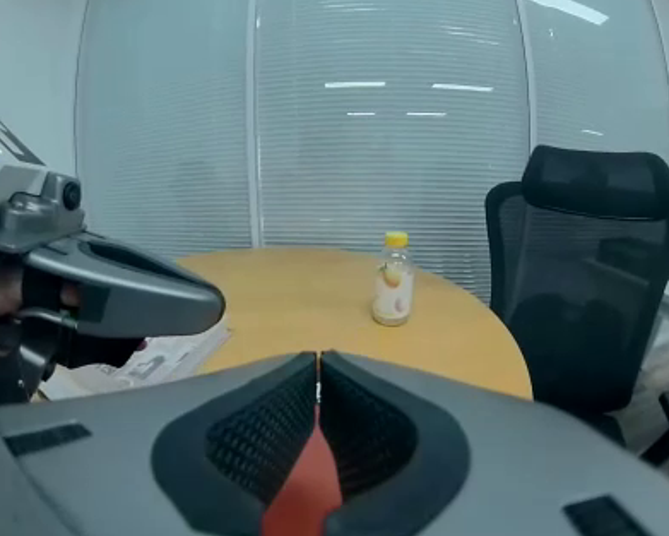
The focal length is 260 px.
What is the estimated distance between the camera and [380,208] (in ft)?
3.142

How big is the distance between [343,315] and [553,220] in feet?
1.812

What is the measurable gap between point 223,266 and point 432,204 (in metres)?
0.780

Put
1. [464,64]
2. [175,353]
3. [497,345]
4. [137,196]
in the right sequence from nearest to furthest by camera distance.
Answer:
1. [175,353]
2. [497,345]
3. [464,64]
4. [137,196]

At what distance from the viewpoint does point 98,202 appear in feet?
3.302

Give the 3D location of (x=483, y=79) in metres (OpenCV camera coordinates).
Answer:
(0.590, -0.693, 0.753)

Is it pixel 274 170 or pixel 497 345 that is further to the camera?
pixel 274 170

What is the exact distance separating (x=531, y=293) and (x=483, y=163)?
1.788 feet

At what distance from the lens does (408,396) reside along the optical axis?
70 millimetres

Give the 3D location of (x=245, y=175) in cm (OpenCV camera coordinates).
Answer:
(-35.6, -36.2, 94.3)

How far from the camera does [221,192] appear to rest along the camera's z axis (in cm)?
97.0

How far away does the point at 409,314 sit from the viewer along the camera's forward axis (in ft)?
1.738

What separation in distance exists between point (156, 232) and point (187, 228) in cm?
17.9

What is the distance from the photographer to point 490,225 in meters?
0.653

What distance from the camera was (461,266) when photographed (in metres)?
1.010

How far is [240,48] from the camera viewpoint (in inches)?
29.79

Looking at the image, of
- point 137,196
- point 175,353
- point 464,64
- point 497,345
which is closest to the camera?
point 175,353

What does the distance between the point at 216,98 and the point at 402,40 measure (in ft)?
2.557

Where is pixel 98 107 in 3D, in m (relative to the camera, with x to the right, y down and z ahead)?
(-1.198, -0.761, 0.838)

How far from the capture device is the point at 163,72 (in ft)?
2.591

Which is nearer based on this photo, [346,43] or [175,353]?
[175,353]

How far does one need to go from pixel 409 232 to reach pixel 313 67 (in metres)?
0.738

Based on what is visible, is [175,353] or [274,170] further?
[274,170]
